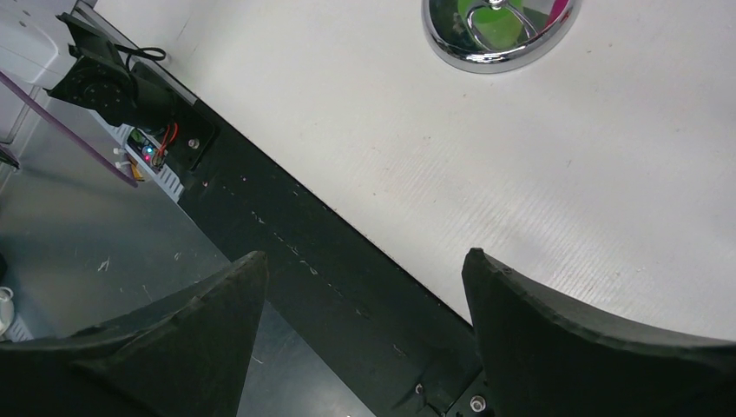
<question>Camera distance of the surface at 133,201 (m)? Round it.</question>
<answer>Roughly 0.53 metres from the viewpoint.</answer>
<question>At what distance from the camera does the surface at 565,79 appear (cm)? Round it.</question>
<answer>I'd estimate 34 centimetres.</answer>
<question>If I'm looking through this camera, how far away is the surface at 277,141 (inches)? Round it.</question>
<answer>It's roughly 18 inches from the lens.</answer>
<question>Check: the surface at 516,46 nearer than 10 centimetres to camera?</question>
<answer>No</answer>
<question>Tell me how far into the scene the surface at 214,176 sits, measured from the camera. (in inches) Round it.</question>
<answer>It's roughly 19 inches from the lens.</answer>
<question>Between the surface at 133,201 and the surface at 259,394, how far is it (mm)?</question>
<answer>325 millimetres or so.</answer>
